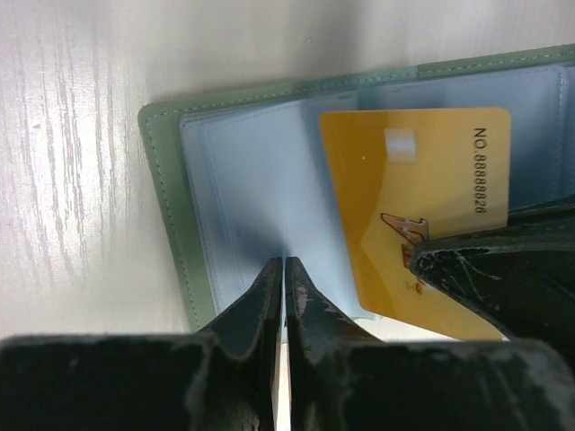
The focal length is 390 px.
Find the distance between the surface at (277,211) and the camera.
14.4 centimeters

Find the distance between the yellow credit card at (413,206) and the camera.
11.9 centimeters

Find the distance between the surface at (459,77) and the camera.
13.4 centimeters

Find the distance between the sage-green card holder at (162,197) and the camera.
13.5 centimeters

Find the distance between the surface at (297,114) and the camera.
13.6 centimeters

